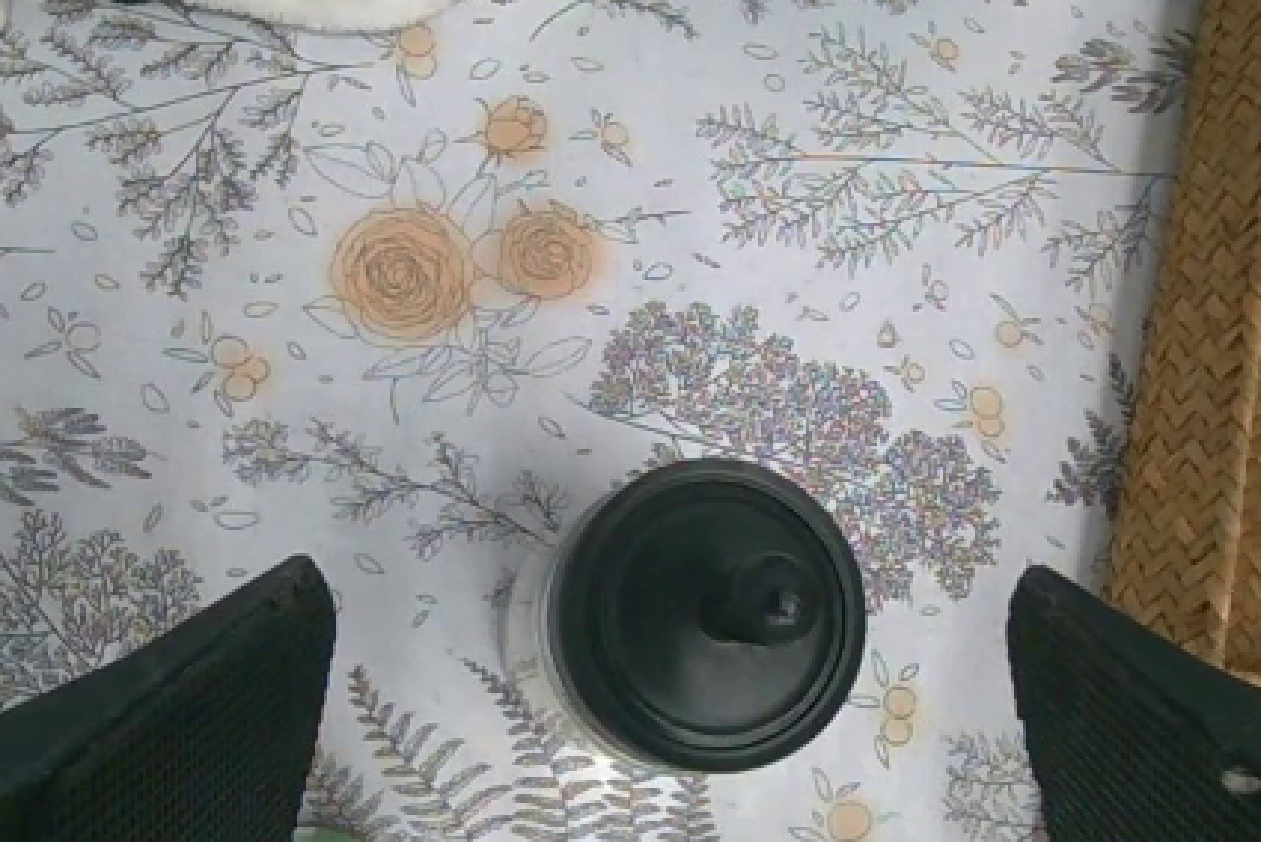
check: width of the black-lidded jar at (682, 620) < 100 mm? Return JSON. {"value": true}
Estimate the distance from the camera to the black-lidded jar at (682, 620). [millimeters] A rough figure will do. Return JSON. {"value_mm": 244}
